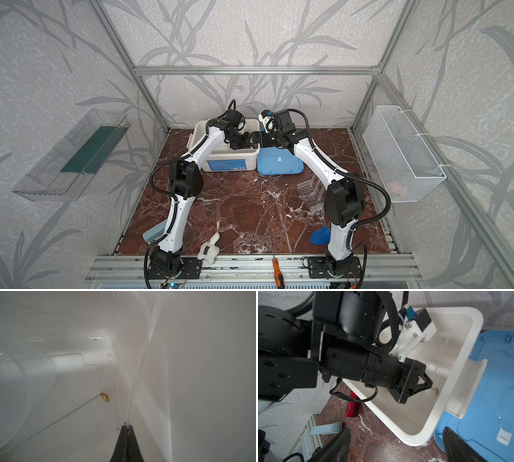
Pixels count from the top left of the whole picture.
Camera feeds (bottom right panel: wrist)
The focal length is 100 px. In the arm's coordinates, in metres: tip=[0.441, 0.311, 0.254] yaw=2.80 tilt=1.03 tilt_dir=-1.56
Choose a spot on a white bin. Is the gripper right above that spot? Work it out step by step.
White bin: pixel (449, 309)
Where the gripper would land: (417, 429)
Error right in the picture: about 0.086 m
Error up in the picture: about 0.192 m
Picture right, in the arm's axes = (cos(yaw), sin(yaw)) = (cos(2.80), sin(2.80)) = (-0.942, 0.335)
Picture up, in the arm's axes = (-sin(yaw), cos(yaw)) = (-0.335, -0.942)
Move = error right * picture right + error up * picture up = 0.086 * (-0.942, 0.335) + 0.192 * (-0.335, -0.942) = (-0.145, -0.152) m
Goal = tip + move = (0.441, 0.311) + (-0.145, -0.152) = (0.296, 0.159) m
Length of the move = sqrt((-0.145)^2 + (-0.152)^2) = 0.210 m
Lined up (within 0.02 m)? 0.210 >= 0.02, so no
